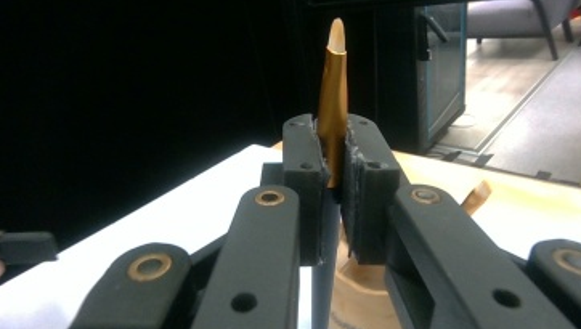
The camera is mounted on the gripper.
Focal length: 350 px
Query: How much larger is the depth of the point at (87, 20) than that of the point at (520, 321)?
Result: 89.2 cm
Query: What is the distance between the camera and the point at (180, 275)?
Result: 5.8 cm
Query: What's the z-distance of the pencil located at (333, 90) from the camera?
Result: 9.9 cm
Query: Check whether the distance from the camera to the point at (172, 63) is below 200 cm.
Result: yep
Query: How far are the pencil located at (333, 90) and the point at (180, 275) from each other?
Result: 6.4 cm
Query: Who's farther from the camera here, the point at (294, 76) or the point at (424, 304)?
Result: the point at (294, 76)
